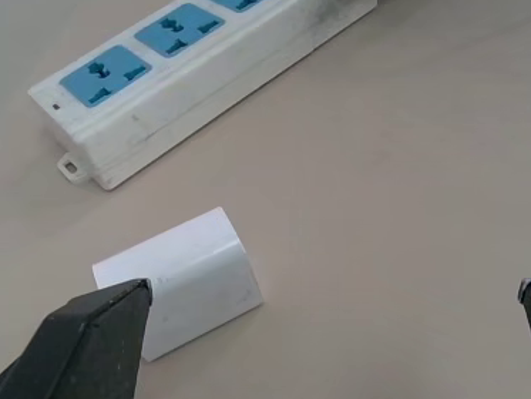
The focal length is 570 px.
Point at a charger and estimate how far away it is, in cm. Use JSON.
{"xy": [181, 281], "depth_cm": 17.1}
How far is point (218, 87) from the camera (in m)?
0.269
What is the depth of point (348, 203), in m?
0.226
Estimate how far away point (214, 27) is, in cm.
26.1
